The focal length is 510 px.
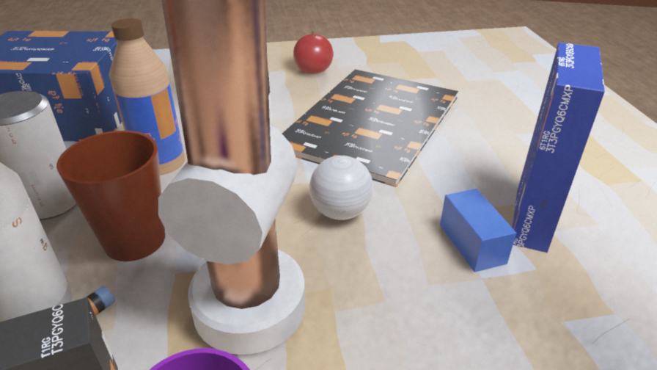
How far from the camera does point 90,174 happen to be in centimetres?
48.4

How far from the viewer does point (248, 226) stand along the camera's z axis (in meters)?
0.325

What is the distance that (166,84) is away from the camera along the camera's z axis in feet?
1.837

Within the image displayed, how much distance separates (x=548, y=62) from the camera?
0.865 metres

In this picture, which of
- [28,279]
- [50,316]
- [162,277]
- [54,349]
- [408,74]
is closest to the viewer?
[54,349]

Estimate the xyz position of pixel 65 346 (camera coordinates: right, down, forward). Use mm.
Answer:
(-163, 100, 315)

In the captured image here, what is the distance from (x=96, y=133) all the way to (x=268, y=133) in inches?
16.39

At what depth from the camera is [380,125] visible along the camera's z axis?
2.213ft

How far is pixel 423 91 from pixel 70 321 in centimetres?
57.1

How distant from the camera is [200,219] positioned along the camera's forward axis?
0.332 meters

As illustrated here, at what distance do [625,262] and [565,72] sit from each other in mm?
201

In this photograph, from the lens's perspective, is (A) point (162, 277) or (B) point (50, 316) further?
(A) point (162, 277)

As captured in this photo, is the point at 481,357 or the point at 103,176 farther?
the point at 103,176

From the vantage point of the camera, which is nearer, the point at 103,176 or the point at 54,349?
the point at 54,349

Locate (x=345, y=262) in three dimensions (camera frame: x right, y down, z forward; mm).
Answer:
(17, 75, 488)

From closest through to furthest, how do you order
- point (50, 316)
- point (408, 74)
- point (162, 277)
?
point (50, 316) < point (162, 277) < point (408, 74)

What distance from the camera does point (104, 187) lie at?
1.386 ft

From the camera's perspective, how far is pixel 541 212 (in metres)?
0.473

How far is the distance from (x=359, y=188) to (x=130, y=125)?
268 millimetres

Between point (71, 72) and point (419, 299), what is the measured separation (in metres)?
0.482

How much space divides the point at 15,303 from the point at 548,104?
0.466 m

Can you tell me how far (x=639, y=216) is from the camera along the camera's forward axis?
1.774 feet

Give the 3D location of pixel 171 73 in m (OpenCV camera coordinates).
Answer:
(-0.259, -0.184, 0.834)
